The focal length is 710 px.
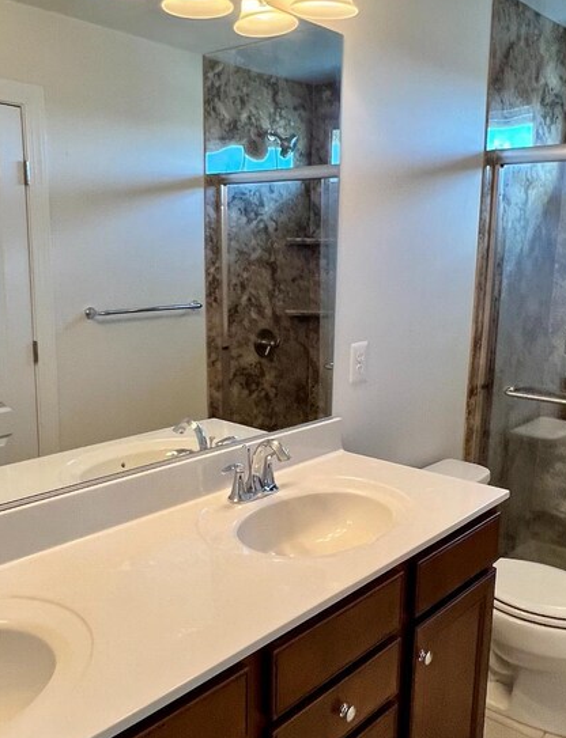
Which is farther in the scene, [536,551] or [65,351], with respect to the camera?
[536,551]

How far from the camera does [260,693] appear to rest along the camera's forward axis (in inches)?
44.5

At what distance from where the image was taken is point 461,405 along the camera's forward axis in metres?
2.72

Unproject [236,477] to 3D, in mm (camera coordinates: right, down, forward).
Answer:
(-110, 256, 1655)

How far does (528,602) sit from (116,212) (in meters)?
1.62

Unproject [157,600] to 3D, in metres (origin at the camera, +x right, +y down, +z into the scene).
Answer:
(-0.21, 0.39, 1.17)

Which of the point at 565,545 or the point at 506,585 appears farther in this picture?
the point at 565,545

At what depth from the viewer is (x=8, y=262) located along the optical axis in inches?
52.8

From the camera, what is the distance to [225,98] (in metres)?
1.70

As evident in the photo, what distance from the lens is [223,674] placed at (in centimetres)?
105

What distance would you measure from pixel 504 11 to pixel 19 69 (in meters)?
1.98

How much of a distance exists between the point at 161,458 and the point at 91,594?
0.48 m

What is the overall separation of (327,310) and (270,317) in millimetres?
205

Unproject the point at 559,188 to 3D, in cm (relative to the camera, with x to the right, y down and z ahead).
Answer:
(111, -73, 291)

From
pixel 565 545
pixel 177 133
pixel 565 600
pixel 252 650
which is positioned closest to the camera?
pixel 252 650

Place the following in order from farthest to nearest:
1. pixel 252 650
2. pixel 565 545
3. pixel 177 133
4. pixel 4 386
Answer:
pixel 565 545
pixel 177 133
pixel 4 386
pixel 252 650

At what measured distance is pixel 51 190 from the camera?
54.9 inches

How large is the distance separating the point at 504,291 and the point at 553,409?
596 millimetres

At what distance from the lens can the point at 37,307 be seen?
4.57ft

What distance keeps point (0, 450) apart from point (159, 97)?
2.69ft

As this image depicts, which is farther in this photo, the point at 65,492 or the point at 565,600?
the point at 565,600

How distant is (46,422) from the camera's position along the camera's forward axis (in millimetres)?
1430

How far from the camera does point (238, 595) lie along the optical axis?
1199 mm
